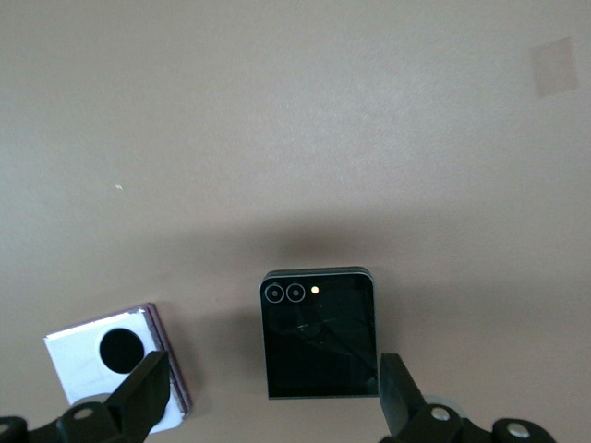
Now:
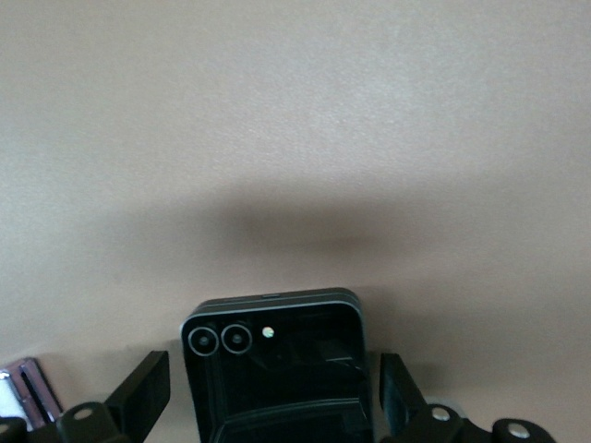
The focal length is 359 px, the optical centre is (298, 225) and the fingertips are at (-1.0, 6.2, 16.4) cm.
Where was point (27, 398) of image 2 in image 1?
[152, 327]
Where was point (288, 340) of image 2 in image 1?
[328, 295]
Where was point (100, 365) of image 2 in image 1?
[196, 310]
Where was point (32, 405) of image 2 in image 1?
[155, 332]
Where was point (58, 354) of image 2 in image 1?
[169, 302]
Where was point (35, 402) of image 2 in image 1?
[156, 331]
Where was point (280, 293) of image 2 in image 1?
[321, 267]
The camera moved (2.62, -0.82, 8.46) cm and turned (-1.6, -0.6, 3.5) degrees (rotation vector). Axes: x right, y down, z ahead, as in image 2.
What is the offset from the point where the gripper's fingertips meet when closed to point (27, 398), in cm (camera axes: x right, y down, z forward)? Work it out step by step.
Same point in image 1: (152, 327)
Lens distortion: small
With the camera's turn undone = (152, 327) rotated by (1.6, 0.6, -3.5) degrees = (164, 324)
Shift in x = 164 − 27 = 137 px
Pixels from centre = 164 − 298 = -134 px
Depth = (focal length × move right − pixels from centre × move ahead) / shift = (359 × 2.62 − (-134) × 8.46) / 137 = (940.58 − (-1133.64)) / 137 = 2074.22 / 137 = 15.1 cm
Right of the camera = (x − centre x) × depth / focal length = (27 − 298) × 15.1 / 359 = -11.4 cm
Down from the camera = (y − centre y) × depth / focal length = (398 − 225) × 15.1 / 359 = 7.3 cm
From the fingertips = (right, down, depth) − fingertips = (-11.4, 7.3, 15.1) − (-1.0, 6.2, 16.4) = (-10.4, 1.1, -1.3) cm
Between the fingers? no
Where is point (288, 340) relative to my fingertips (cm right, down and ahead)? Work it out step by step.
Same point in image 1: (328, 295)
Lens distortion: small
With the camera's turn undone = (328, 295) rotated by (1.6, 0.6, -3.5) degrees = (336, 283)
Shift in y = 283 − 340 = -57 px
Pixels from centre = 283 − 225 = 58 px
Depth = (focal length × move down − pixels from centre × move ahead) / shift = (359 × (-0.82) − 58 × 8.46) / (-57) = (-294.38 − 490.68) / (-57) = -785.06 / (-57) = 13.8 cm
Right of the camera = (x − centre x) × depth / focal length = (288 − 298) × 13.8 / 359 = -0.4 cm
Down from the camera = (y − centre y) × depth / focal length = (340 − 225) × 13.8 / 359 = 4.4 cm
From the fingertips = (right, down, depth) − fingertips = (-0.4, 4.4, 13.8) − (-1.0, 6.2, 16.4) = (0.6, -1.8, -2.6) cm
Between the fingers? no
